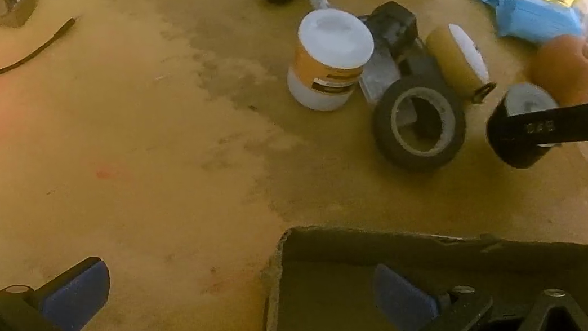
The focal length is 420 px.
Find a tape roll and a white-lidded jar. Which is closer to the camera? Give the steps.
Tape roll: pixel (419, 115), depth ≈ 30.9 cm
White-lidded jar: pixel (334, 49), depth ≈ 27.2 cm
Compare the depths: 27.2 < 30.9
Answer: white-lidded jar
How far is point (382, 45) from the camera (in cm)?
31.8
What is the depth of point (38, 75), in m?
0.315
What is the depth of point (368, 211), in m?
0.289
